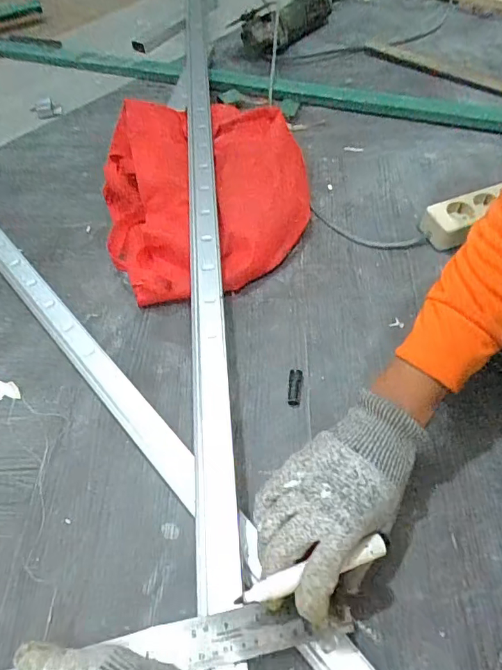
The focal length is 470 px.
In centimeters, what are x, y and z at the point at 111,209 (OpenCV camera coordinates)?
(-22.1, -19.8, 73.6)

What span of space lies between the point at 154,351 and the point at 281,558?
0.329 meters

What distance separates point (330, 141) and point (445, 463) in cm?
58.5

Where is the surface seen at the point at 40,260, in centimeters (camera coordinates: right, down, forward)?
(-31.6, -11.2, 69.6)

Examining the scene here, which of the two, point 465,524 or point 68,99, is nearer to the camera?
point 465,524

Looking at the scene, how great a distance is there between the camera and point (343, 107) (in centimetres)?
88.6

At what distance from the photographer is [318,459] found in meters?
0.382

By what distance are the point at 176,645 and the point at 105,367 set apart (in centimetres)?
31.9

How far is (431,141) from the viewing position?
794mm

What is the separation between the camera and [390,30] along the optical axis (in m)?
0.949

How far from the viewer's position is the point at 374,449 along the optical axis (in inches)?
14.87

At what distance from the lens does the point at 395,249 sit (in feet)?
2.214

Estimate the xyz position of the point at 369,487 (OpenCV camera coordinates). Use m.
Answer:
(0.092, 0.118, 0.359)

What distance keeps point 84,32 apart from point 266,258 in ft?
2.607

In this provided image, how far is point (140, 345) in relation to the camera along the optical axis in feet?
1.995

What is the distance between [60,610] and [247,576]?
7.33 inches

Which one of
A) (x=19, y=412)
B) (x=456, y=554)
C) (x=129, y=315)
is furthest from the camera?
(x=129, y=315)

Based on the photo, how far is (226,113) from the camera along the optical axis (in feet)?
2.621

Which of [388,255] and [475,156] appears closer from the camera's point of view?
[388,255]

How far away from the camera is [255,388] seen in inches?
22.61

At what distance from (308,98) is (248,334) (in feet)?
1.810

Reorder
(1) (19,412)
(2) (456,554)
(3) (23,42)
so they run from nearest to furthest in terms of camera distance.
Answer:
1. (2) (456,554)
2. (1) (19,412)
3. (3) (23,42)
